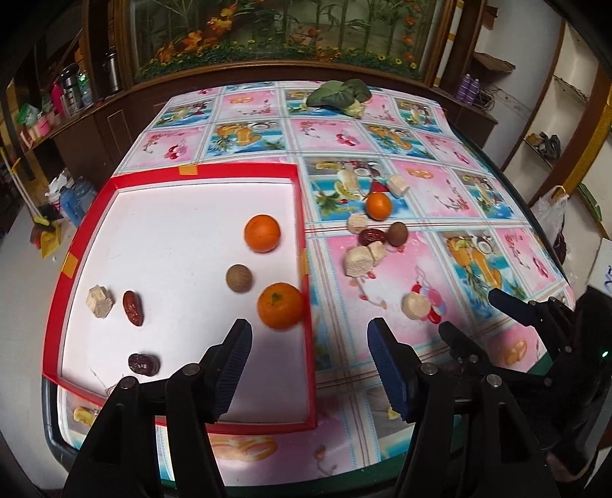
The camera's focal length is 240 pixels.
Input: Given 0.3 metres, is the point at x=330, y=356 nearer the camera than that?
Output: yes
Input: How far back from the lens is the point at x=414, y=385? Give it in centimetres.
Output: about 6.7 centimetres
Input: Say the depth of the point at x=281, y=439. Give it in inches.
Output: about 5.2 inches
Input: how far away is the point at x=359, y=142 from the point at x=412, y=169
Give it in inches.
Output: about 4.0 inches
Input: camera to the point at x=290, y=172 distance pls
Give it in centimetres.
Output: about 26.3 centimetres
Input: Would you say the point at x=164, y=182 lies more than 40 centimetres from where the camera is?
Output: no
